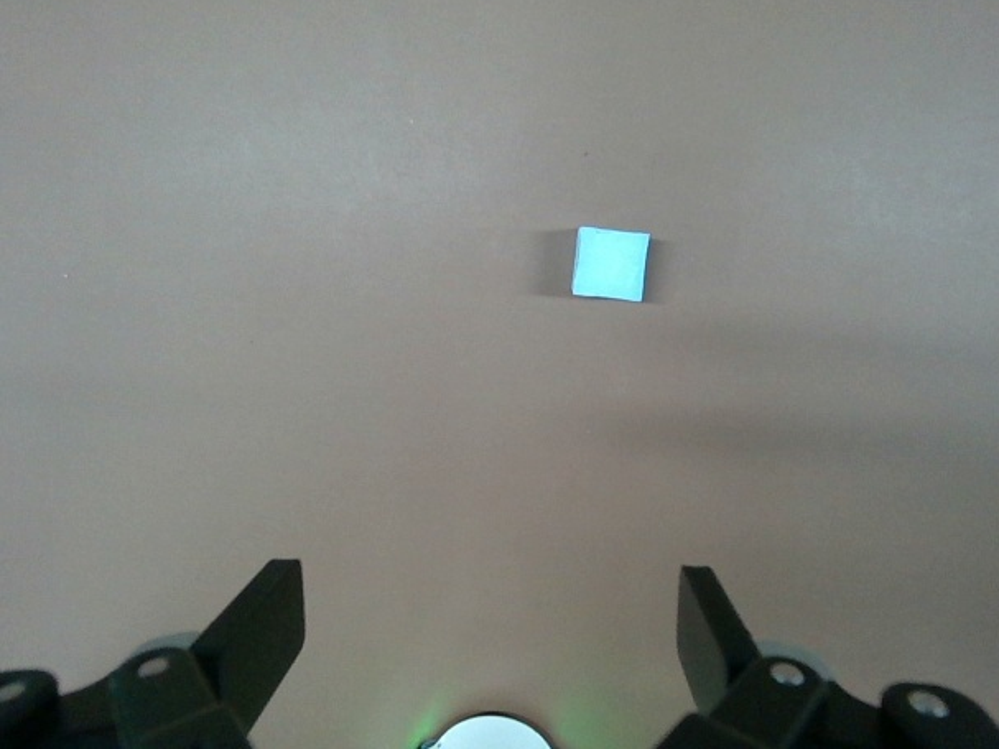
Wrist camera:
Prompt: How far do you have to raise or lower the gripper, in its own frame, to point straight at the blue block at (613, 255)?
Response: up 11.9 centimetres

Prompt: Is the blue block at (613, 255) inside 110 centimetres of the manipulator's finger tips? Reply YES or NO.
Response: YES

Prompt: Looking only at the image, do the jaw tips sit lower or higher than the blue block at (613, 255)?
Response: lower

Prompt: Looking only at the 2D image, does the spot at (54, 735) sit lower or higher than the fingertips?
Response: lower

